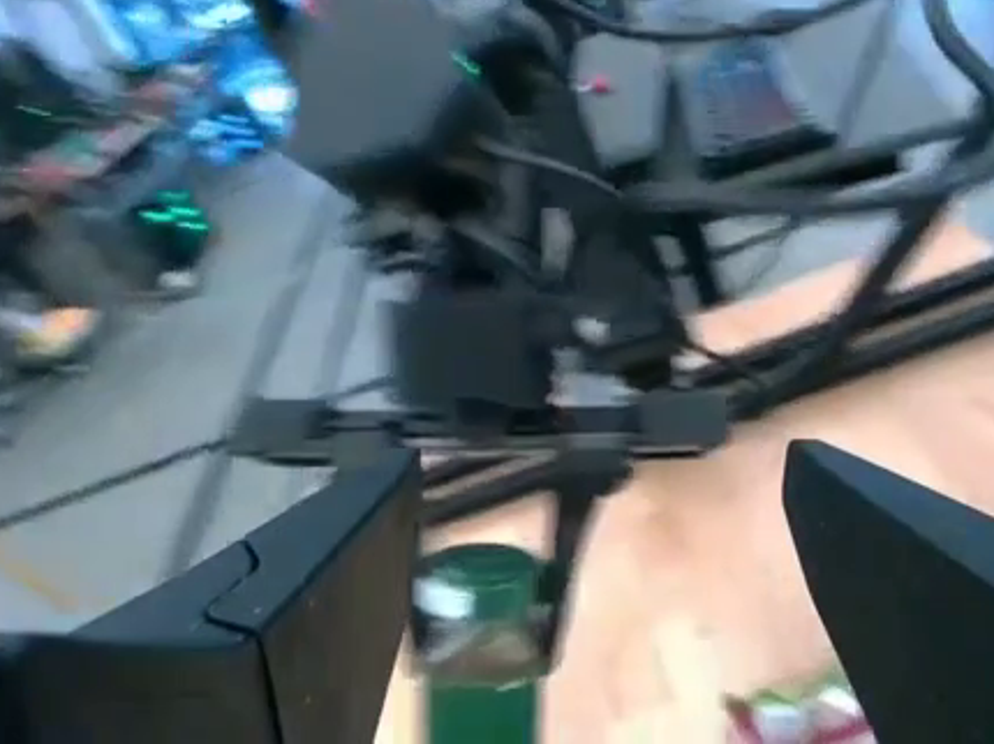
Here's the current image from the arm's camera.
fingertips to the jar near <475, 604>, forward component along the approach axis only (millimetres)?
Answer:
109
Which way, and how far, should the hand shift sideways to be centered on the jar near <475, 604> (millimetres)? Positive means right.
Answer:
-28
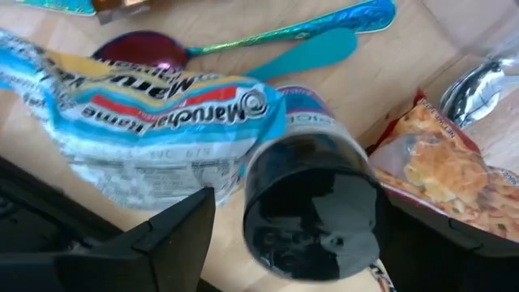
Which way, and how far, should the hand shift sideways to be centered on the dark-capped jar near <312, 206> (millimetres)? Positive means right.
Answer:
+5
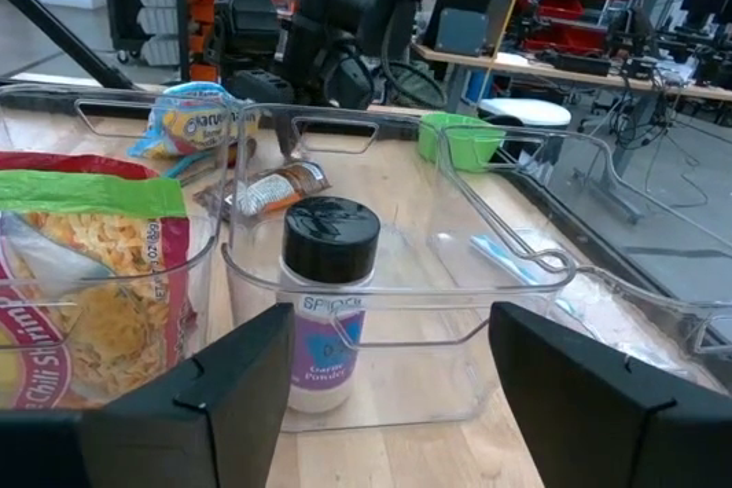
Which way, and how far, should the hand shift sideways to be centered on the noodle packet near <46, 296> (millimetres)? Count right as positive.
Answer:
-120
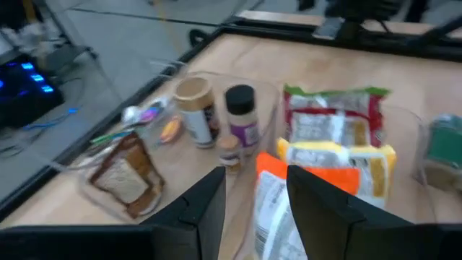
Which way, and how far, should the hand shift sideways to be centered on the orange ramen packet near <278, 210> (millimetres)? Count right as positive.
Answer:
+34
